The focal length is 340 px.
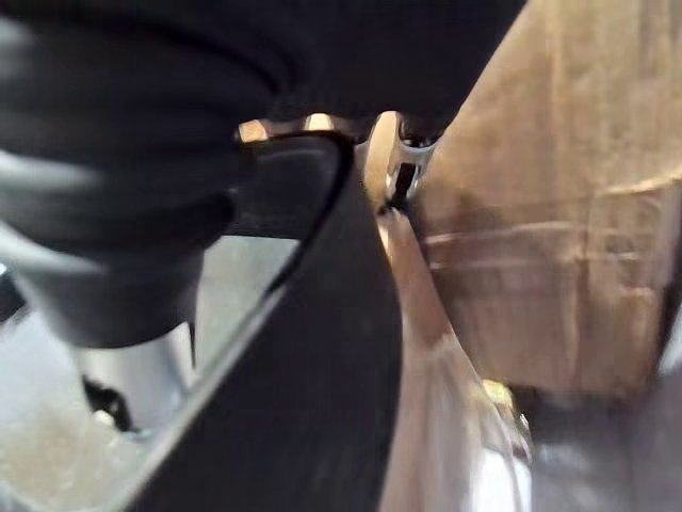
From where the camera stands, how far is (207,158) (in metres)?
0.05

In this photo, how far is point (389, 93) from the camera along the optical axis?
0.258 feet

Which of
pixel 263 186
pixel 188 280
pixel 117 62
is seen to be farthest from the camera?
pixel 263 186

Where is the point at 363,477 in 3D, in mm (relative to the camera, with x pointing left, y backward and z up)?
(-8, -73, -44)

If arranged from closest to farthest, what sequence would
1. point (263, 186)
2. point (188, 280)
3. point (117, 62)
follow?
point (117, 62)
point (188, 280)
point (263, 186)

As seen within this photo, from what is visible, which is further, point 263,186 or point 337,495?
point 263,186

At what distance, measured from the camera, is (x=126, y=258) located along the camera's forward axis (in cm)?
5.1

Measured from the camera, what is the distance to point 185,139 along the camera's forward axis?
50 millimetres

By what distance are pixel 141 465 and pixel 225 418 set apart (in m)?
0.01

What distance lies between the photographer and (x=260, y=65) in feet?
0.18

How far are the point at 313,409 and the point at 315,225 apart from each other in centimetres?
3.3

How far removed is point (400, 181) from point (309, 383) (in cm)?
10.7

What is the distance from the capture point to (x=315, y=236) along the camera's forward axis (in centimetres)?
6.0

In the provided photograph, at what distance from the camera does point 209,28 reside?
4.3cm

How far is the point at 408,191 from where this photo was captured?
156mm

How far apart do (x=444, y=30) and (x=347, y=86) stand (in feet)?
0.07

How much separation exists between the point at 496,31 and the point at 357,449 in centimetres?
8.9

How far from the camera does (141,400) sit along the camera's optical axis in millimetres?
66

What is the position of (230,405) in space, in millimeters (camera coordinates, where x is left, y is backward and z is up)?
(13, -46, -18)

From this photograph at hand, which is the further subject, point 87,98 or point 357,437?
point 357,437

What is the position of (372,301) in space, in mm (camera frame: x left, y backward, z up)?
(-11, -78, -7)

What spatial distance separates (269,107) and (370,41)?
2.2 cm

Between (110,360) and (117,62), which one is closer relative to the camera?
(117,62)
